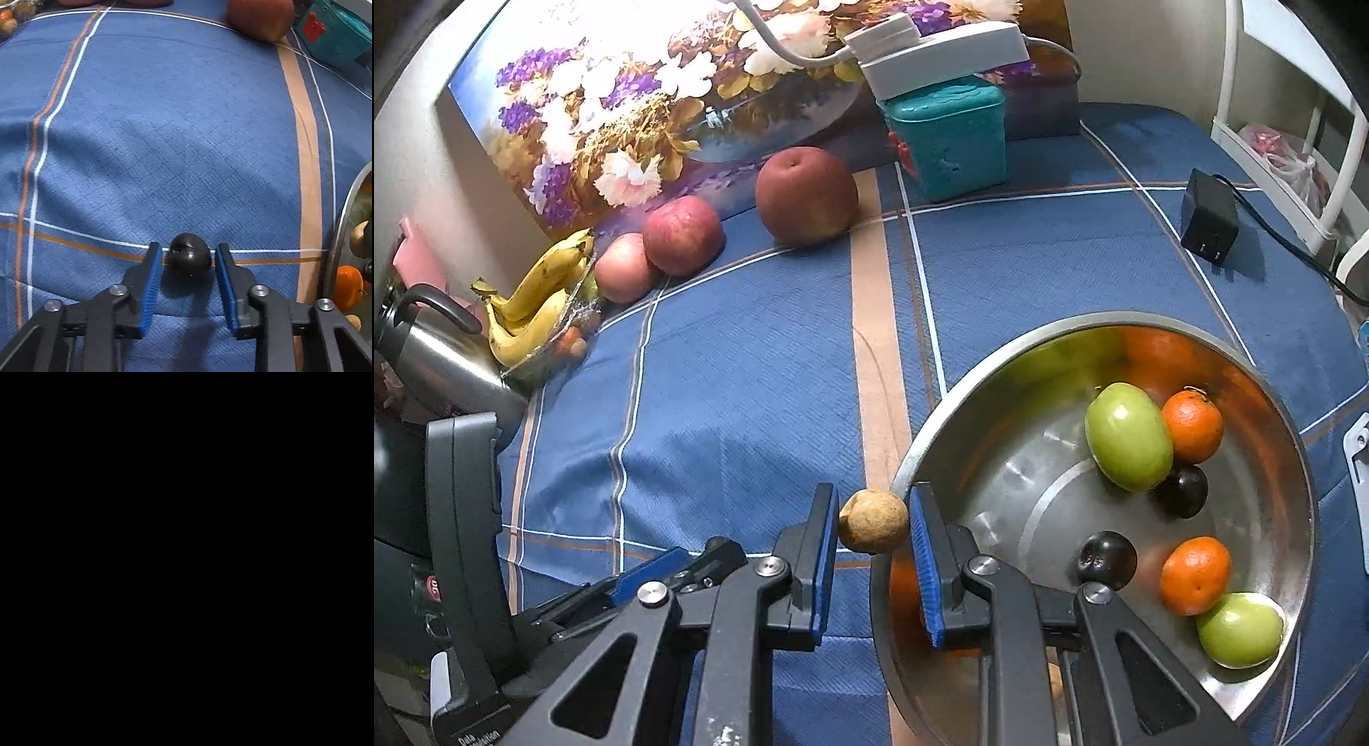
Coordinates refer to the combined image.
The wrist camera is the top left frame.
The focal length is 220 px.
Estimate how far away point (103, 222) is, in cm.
12.8
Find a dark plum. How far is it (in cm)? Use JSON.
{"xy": [191, 254], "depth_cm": 11.7}
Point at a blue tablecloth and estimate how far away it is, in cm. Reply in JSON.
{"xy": [147, 125], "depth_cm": 14.5}
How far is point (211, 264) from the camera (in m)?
0.125
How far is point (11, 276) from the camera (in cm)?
10.6
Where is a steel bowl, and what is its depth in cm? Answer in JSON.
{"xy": [341, 225], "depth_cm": 12.8}
